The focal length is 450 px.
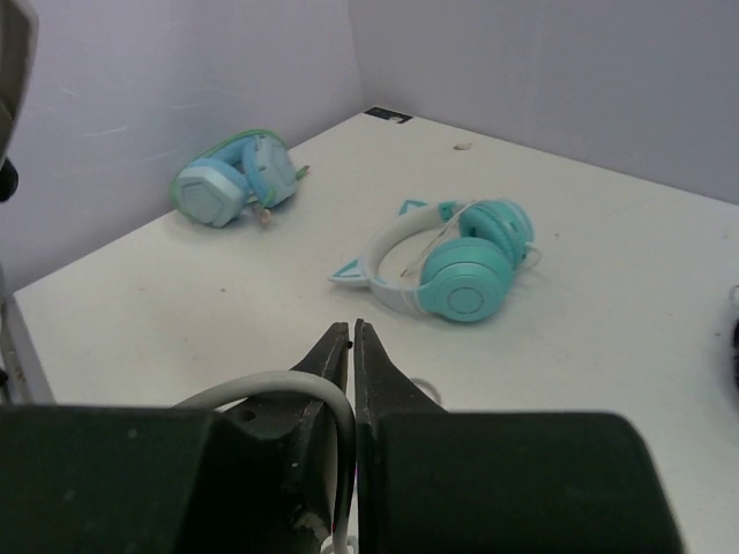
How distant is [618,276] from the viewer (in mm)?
473

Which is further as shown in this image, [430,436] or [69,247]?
[69,247]

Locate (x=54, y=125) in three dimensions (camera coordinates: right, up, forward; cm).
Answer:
(-42.5, 21.4, 60.3)

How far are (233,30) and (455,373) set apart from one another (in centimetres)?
63.1

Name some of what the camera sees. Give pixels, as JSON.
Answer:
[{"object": "cable", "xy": [289, 387]}]

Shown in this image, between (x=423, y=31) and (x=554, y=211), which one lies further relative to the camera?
(x=423, y=31)

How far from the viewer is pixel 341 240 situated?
59.8 cm

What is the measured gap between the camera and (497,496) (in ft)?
0.099

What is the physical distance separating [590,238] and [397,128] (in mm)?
430

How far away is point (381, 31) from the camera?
796 mm

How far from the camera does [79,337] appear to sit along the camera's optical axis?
53.8 centimetres

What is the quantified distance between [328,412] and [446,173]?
0.638m

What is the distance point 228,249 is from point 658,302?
51.7cm

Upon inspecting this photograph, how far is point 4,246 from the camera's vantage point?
0.623 metres

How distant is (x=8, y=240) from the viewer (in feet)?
2.050

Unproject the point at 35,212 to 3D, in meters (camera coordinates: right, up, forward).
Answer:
(-0.473, 0.100, 0.631)

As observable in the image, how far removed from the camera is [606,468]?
0.103 feet

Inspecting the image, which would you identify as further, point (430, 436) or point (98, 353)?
point (98, 353)
